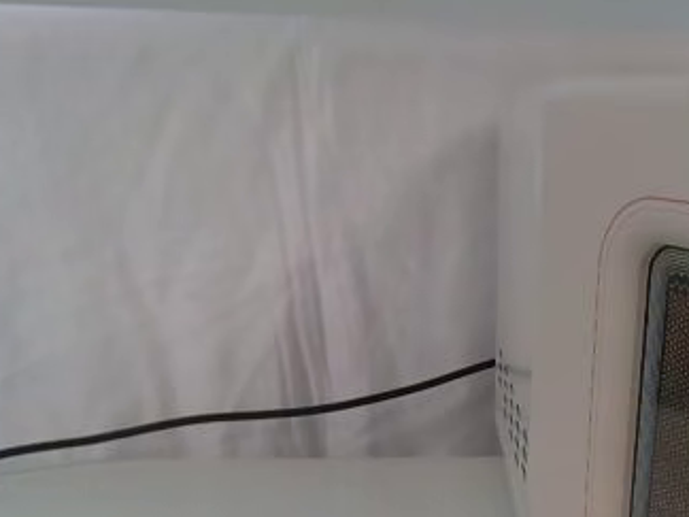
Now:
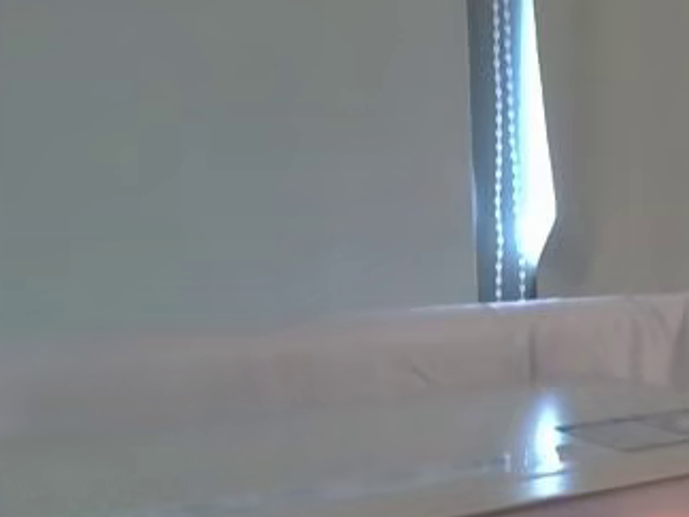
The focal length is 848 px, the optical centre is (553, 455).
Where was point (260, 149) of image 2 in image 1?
out of view
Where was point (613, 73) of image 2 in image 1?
out of view
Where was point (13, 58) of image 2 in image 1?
out of view
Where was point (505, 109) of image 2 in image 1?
out of view
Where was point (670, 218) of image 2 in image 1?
out of view
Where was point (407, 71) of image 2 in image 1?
out of view
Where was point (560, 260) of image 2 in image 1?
out of view
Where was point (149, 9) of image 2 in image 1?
out of view
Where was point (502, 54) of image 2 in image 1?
out of view
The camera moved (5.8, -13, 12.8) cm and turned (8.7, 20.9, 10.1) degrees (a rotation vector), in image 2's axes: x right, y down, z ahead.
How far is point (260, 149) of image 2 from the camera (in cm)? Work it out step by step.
Same point in image 1: out of view, so can't triangulate
Depth ≈ 72.7 cm
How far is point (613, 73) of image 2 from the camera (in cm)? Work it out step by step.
Same point in image 1: out of view, so can't triangulate
Depth ≈ 85.5 cm
